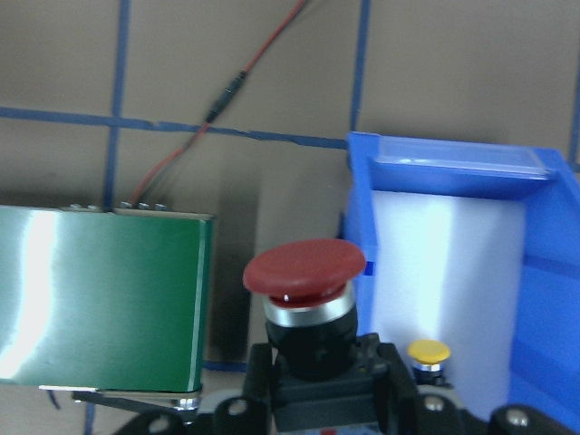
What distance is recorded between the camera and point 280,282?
136 millimetres

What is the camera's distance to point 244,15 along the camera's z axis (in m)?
0.418

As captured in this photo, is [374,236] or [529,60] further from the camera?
[529,60]

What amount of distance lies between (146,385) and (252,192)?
0.201m

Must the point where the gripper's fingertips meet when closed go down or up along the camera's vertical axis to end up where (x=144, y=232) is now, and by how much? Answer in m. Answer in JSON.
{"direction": "up", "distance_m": 0.045}

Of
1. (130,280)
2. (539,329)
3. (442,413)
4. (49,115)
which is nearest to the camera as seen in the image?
(442,413)

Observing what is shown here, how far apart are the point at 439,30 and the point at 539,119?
141 millimetres

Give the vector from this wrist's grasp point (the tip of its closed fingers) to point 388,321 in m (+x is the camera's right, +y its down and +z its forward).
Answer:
(0.082, 0.043, 0.250)

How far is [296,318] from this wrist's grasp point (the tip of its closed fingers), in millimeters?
37

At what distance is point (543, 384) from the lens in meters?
0.374

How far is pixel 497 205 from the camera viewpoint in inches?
16.20

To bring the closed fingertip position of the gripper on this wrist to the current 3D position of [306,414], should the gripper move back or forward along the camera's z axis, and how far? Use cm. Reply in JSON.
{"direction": "back", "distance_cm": 2.5}

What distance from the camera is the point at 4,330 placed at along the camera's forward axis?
354 mm

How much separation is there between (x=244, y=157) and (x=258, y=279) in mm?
298

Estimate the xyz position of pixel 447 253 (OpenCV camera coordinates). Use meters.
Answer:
(0.151, 0.035, 0.411)

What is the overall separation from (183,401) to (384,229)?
23.8 cm

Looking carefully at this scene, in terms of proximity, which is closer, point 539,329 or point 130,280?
point 130,280

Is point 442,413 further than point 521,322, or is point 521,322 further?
point 521,322

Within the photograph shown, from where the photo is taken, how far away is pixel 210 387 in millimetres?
436

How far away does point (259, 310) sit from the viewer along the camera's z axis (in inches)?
17.10

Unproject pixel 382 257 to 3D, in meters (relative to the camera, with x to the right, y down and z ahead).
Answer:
(0.088, 0.039, 0.407)

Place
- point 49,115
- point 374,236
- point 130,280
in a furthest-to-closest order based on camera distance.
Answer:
point 49,115 → point 130,280 → point 374,236

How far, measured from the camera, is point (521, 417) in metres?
0.102

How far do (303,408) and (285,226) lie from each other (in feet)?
0.990

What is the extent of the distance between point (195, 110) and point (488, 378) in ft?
1.302

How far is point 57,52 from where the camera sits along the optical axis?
0.411 meters

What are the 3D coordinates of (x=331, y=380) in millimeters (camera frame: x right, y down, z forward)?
(13, 53, 136)
